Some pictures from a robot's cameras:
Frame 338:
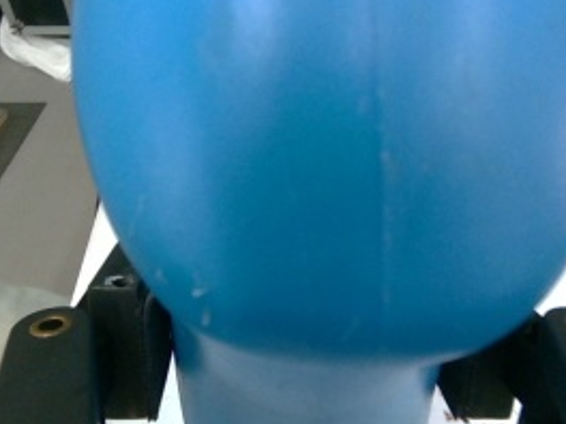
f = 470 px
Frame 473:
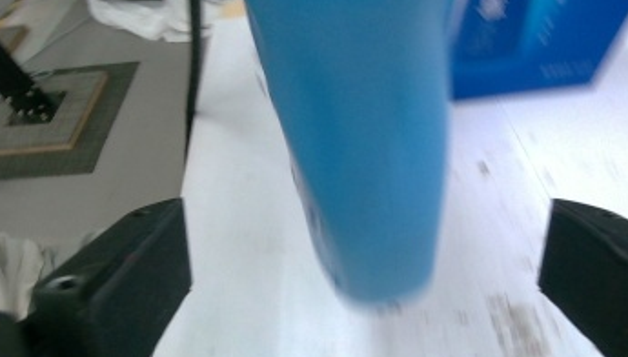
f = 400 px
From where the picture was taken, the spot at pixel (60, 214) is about 1217 mm away.
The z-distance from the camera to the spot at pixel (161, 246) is 79 mm.
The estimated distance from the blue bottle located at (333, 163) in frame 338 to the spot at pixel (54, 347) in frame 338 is 45 mm.
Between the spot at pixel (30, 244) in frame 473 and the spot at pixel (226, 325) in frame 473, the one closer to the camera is the spot at pixel (226, 325) in frame 473.
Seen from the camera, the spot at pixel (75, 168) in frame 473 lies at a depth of 1331 mm.
